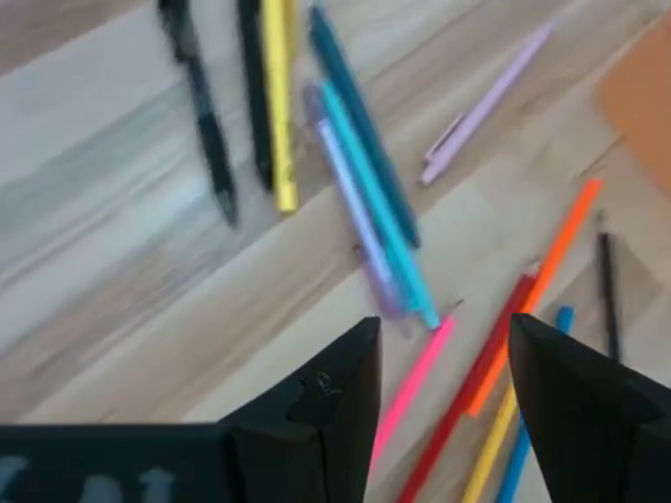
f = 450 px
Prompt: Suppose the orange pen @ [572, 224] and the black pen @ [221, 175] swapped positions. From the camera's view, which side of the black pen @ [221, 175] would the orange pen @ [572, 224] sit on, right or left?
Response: Left

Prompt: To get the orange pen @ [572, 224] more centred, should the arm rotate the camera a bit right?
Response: Yes

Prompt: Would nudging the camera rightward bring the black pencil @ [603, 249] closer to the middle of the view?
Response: Yes

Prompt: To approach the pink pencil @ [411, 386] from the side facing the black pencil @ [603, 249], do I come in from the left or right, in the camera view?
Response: Right

